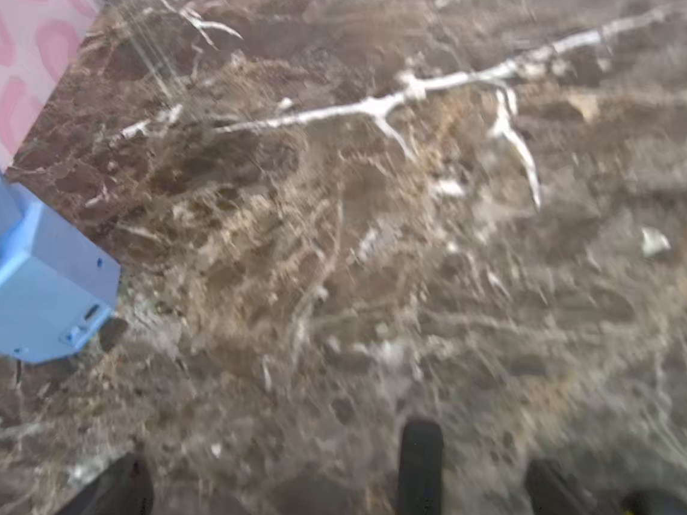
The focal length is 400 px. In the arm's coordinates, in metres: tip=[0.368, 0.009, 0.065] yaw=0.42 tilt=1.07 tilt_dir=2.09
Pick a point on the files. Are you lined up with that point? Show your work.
Files: pixel (419, 490)
Going straight down, the gripper lands at: (362, 498)
Error right in the picture ≈ 0.020 m
Error up in the picture ≈ 0.002 m
Picture right, in the arm's axes = (cos(yaw), sin(yaw)) = (cos(0.42), sin(0.42)) = (0.913, 0.408)
Picture up, in the arm's axes = (-sin(yaw), cos(yaw)) = (-0.408, 0.913)
Move = error right × picture right + error up × picture up = 0.020 × (0.913, 0.408) + 0.002 × (-0.408, 0.913) = (0.017, 0.010) m
Target = tip + move = (0.368, 0.009) + (0.017, 0.010) = (0.385, 0.019) m
Distance to move = √(0.017² + 0.010²) = 0.01972 m
Lined up (within 0.02 m)? 0.01972 < 0.02, so yes
